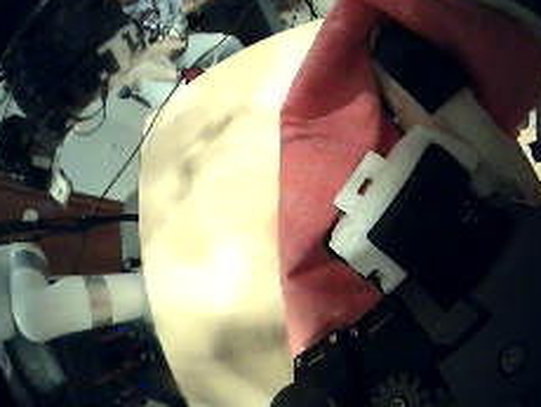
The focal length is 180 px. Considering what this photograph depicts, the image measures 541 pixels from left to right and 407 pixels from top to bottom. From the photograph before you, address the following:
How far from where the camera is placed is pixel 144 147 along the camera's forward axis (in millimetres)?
369

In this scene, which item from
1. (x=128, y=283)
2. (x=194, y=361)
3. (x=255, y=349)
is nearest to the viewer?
(x=255, y=349)

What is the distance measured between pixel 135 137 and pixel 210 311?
86.12 inches

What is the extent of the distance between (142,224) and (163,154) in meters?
0.146

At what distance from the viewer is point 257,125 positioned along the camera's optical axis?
23.9cm

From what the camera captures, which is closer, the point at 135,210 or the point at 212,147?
the point at 212,147

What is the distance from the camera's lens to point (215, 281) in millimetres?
218

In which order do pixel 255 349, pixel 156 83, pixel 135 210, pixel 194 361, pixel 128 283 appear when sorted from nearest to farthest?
pixel 255 349
pixel 194 361
pixel 128 283
pixel 135 210
pixel 156 83

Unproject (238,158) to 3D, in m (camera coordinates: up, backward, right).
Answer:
(0.061, -0.239, -0.044)

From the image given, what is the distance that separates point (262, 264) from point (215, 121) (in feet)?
0.778

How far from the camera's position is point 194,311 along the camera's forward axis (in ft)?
0.737

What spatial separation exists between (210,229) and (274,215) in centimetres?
9.5

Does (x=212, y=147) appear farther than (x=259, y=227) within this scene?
Yes

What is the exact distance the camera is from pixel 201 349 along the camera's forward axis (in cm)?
21.0

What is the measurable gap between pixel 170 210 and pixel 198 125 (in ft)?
0.508

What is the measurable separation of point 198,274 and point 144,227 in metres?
0.173

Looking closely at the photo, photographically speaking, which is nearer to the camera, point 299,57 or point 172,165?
point 299,57

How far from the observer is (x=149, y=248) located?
0.949ft

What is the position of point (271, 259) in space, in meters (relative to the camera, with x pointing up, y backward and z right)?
(-0.063, -0.193, 0.001)

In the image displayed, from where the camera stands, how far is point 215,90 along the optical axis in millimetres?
299

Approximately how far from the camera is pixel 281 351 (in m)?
0.166

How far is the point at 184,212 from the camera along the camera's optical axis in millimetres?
263

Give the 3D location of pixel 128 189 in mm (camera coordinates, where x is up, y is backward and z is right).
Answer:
(154, -1463, -1390)
